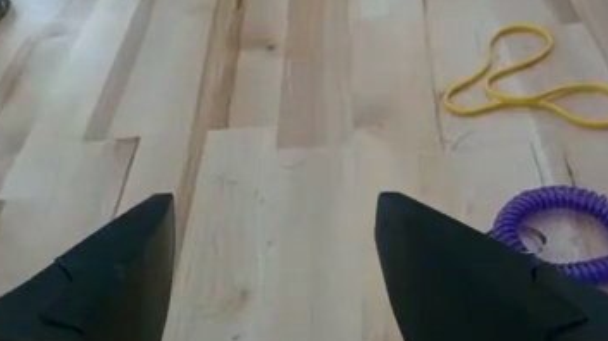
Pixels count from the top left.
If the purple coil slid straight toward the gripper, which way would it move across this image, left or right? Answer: left
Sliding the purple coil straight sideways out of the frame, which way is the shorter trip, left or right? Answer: right
